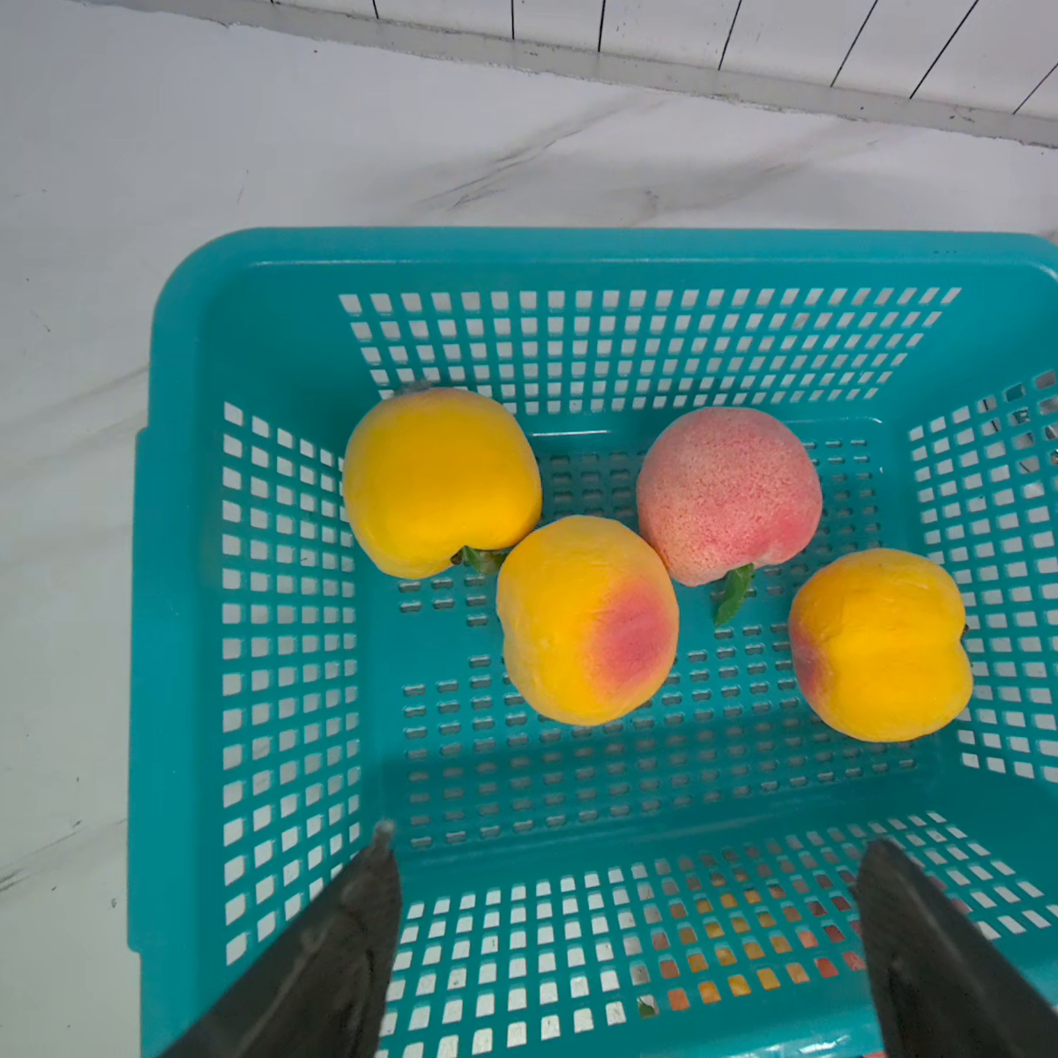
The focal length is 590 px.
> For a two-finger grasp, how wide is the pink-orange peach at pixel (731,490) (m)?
0.076m or so.
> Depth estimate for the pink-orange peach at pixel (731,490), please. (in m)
Around 0.236m.
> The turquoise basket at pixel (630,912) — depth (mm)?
I'd say 234mm.
